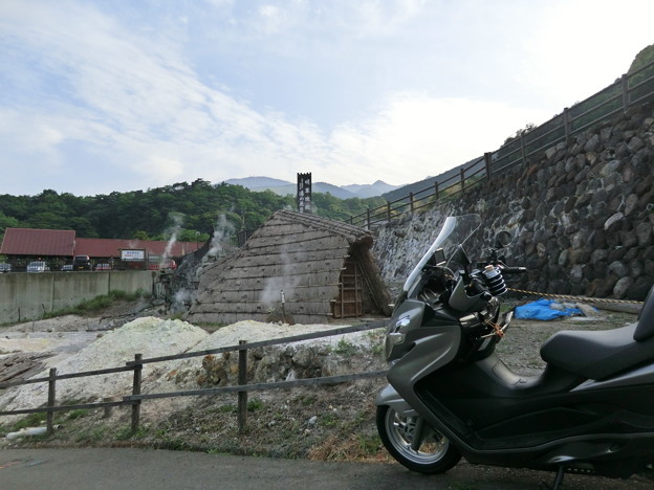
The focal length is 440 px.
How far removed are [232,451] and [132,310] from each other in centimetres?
3157

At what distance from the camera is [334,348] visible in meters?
6.13

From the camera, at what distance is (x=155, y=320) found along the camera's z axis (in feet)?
38.9

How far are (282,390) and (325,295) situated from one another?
7132mm

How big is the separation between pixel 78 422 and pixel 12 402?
3.69 meters

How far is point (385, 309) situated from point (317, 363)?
330 inches

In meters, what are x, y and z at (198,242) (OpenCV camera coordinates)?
(-15.56, -0.32, 53.91)

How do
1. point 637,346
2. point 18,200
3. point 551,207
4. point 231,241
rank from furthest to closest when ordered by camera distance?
point 18,200 → point 231,241 → point 551,207 → point 637,346

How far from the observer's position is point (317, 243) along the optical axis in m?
14.1

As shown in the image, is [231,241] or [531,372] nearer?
[531,372]

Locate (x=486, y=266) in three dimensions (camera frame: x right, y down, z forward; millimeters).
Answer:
(1013, 136, 2818)

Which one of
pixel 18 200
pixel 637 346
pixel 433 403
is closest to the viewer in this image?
pixel 637 346

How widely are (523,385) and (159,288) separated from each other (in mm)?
34867

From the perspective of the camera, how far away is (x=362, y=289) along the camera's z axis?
558 inches

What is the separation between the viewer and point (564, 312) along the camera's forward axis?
354 inches

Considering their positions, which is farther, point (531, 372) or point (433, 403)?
point (531, 372)

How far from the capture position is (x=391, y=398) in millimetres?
2988

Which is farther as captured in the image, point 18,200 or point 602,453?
point 18,200

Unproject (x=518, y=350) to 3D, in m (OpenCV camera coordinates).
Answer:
(2.64, 1.45, 6.13)

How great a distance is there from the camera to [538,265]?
1170 centimetres

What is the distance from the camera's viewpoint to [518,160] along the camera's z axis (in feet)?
47.3

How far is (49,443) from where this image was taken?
6.49 meters

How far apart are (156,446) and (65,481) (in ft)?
3.00
